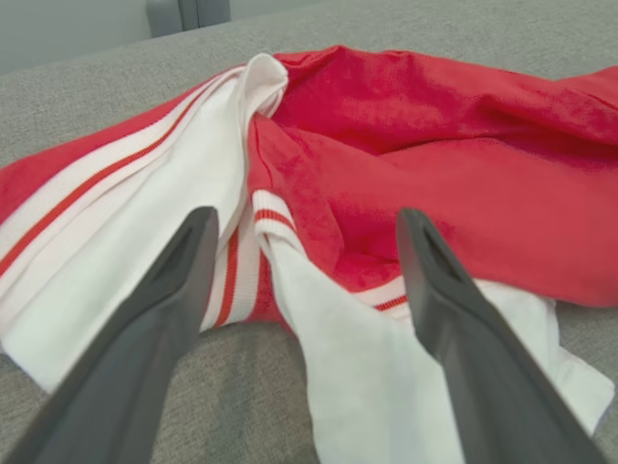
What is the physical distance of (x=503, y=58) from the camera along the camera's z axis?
11.34 inches

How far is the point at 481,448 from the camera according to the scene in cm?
6.6

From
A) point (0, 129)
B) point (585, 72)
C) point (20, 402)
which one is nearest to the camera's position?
point (20, 402)

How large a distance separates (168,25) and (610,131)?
19.96 inches

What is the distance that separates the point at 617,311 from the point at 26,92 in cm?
31.9

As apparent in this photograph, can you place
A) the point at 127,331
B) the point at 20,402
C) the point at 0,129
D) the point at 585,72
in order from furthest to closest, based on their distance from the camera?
the point at 585,72 > the point at 0,129 > the point at 20,402 > the point at 127,331

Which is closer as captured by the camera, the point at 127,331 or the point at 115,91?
the point at 127,331

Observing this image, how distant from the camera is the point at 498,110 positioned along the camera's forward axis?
196 millimetres

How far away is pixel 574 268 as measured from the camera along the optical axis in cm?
16.6

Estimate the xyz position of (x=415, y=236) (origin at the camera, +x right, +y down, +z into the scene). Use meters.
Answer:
(0.023, 0.001, 0.095)

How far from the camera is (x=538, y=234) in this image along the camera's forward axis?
0.170m

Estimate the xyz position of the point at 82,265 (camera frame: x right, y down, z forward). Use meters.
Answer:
(-0.073, 0.011, 0.142)

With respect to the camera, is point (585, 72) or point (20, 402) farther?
point (585, 72)

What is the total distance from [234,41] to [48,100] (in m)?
0.119

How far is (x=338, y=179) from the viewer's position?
0.174 m

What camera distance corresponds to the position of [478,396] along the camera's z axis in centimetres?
6.8

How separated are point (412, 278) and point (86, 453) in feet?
0.213

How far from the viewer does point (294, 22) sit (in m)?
0.302

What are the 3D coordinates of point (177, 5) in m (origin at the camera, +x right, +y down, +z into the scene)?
(-0.163, -0.283, 0.526)

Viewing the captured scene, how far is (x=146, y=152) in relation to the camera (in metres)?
0.179

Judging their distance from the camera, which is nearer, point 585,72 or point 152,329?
point 152,329

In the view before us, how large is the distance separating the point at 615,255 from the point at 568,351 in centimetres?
4.3

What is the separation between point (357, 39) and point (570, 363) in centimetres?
22.2
